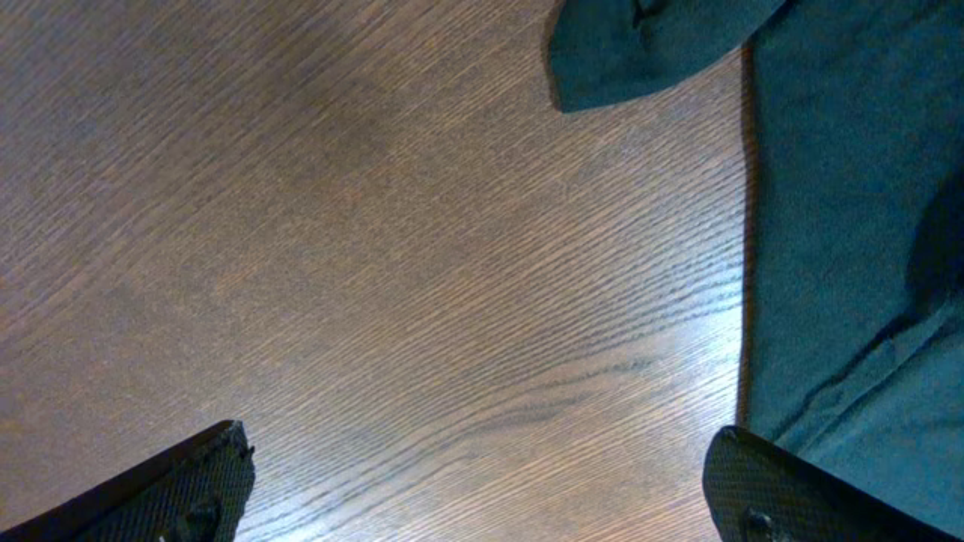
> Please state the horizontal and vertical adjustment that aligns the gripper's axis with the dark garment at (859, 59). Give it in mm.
141 to the right, 67 up
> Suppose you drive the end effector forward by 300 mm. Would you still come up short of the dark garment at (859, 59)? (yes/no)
No.
